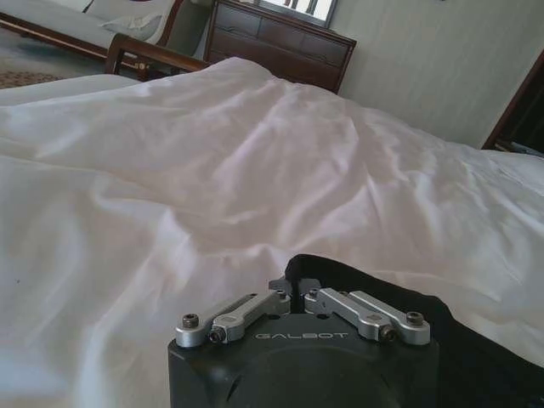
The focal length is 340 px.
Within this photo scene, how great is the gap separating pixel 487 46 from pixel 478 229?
316.7 cm

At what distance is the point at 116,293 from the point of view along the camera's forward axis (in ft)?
0.709

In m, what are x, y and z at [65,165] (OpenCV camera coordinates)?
(-0.191, -0.040, 0.308)

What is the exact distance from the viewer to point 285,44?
8.677ft

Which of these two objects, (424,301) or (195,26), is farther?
(195,26)

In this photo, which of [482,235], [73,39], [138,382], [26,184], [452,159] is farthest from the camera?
[73,39]

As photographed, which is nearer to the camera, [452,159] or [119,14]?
[452,159]

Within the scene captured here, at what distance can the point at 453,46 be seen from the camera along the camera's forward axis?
2908 mm

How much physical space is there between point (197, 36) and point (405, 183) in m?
2.884

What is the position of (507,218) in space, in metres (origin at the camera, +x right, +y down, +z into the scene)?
(0.444, 0.018, 0.629)

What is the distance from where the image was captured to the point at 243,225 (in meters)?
0.346

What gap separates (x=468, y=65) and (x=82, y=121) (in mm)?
3432

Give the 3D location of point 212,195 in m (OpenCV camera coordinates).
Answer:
(-0.069, -0.015, 0.382)

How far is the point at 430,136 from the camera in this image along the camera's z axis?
4.420 feet

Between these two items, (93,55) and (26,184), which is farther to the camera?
(93,55)

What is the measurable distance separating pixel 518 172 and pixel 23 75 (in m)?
2.887

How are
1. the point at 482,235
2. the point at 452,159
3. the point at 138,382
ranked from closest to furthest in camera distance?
the point at 138,382
the point at 482,235
the point at 452,159

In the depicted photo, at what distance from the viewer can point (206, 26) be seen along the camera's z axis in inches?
115.15

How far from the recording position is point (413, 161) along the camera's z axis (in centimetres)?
78.0

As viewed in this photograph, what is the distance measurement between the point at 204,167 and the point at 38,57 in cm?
314.4

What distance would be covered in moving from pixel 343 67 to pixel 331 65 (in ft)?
0.343

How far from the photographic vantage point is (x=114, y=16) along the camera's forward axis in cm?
291.0

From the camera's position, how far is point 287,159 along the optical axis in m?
0.526
